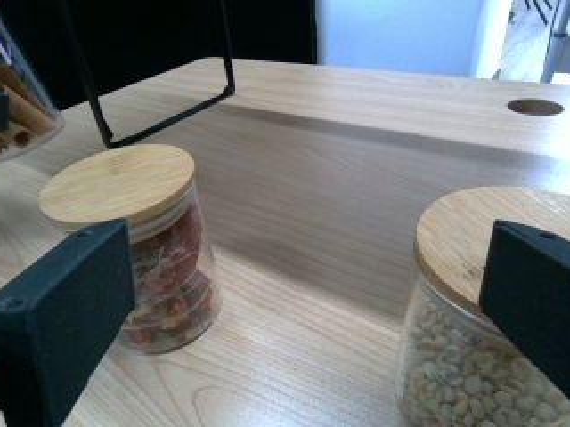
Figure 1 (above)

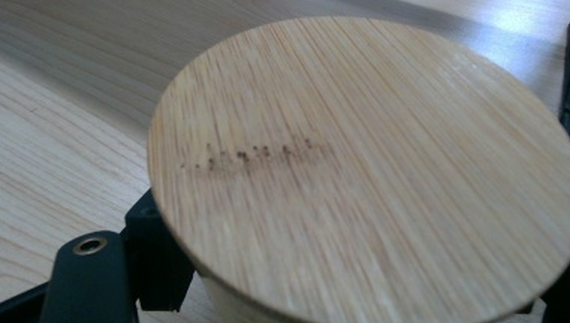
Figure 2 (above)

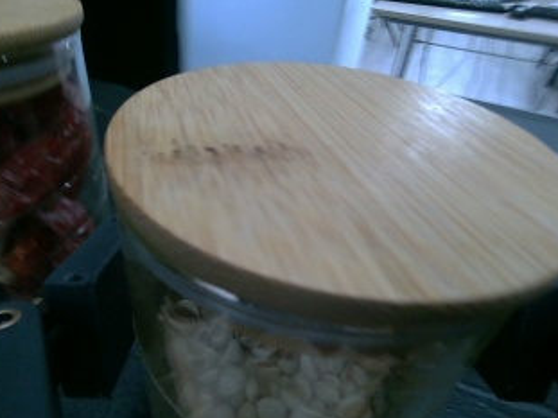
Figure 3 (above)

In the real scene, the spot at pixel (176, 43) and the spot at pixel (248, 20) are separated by 36.7 cm, point to point.
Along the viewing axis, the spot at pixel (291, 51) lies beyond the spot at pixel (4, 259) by 154.3 cm.
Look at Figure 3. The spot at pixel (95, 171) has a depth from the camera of 12.8 cm.
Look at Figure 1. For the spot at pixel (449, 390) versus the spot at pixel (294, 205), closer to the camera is the spot at pixel (449, 390).
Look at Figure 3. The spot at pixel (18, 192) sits 10.2 cm from the camera.
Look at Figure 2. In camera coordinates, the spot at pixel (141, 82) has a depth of 19.0 cm.
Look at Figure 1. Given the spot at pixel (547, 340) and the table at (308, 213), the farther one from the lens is the table at (308, 213).
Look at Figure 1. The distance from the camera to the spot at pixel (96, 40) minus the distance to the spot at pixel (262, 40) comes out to -54.2 cm.
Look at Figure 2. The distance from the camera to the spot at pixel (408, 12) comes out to 25.2 cm.
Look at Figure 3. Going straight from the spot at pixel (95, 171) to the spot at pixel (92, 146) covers 0.9 cm.
